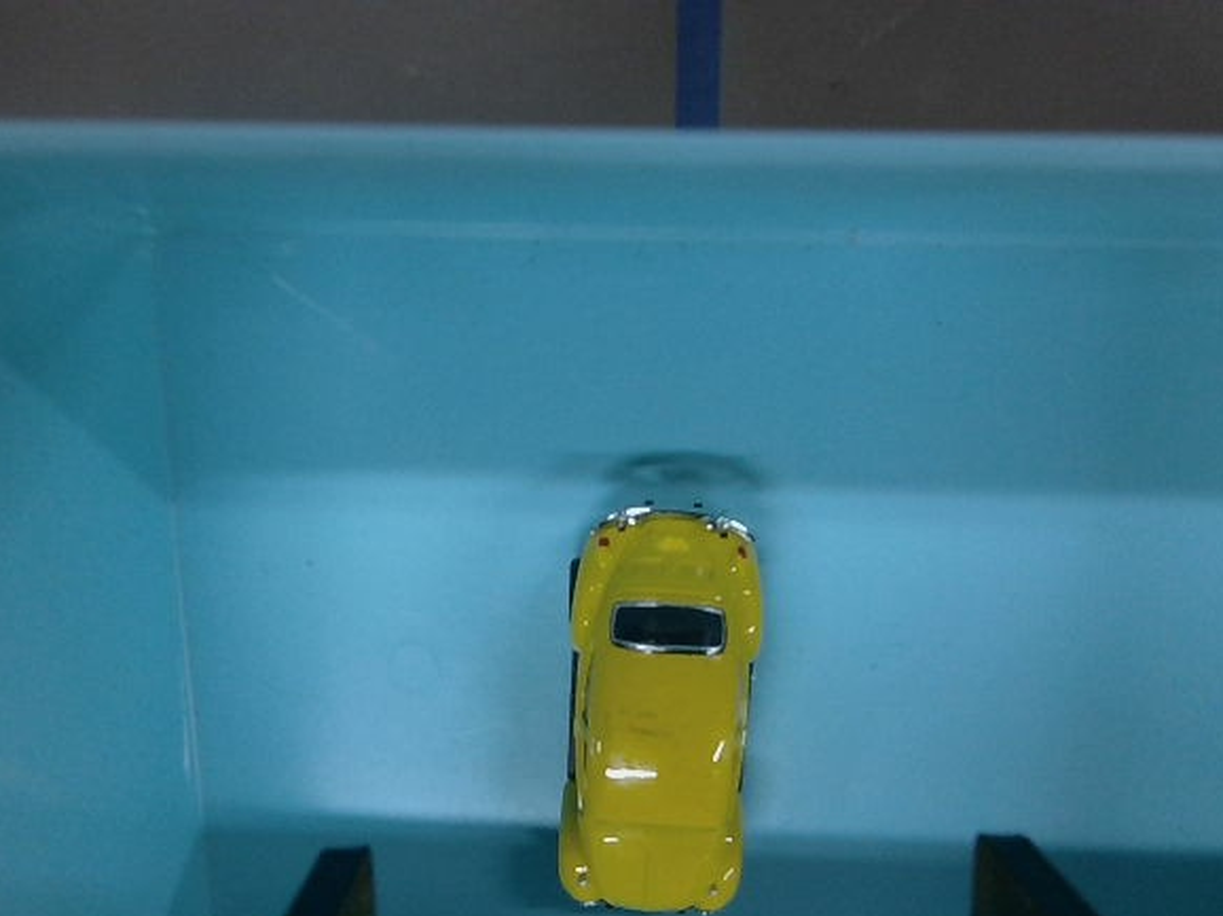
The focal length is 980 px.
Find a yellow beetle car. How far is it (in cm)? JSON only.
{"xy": [667, 601], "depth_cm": 21.8}
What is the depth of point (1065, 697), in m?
0.249
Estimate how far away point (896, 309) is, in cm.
22.4
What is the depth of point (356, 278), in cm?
23.1
